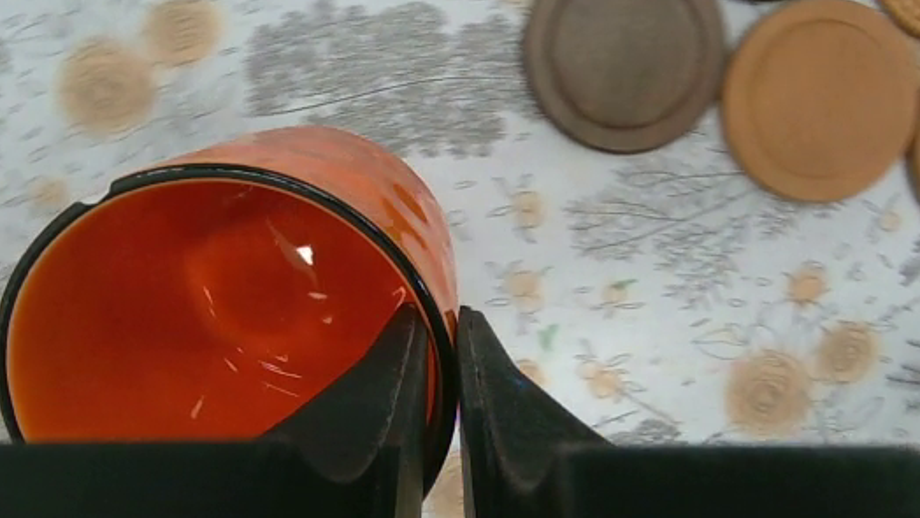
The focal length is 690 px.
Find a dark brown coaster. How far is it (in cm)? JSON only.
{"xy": [625, 35], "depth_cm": 29.6}
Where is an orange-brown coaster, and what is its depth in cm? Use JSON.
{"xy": [820, 100], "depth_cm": 30.3}
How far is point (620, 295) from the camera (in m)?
0.311
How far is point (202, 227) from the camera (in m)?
0.180
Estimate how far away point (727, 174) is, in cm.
30.9
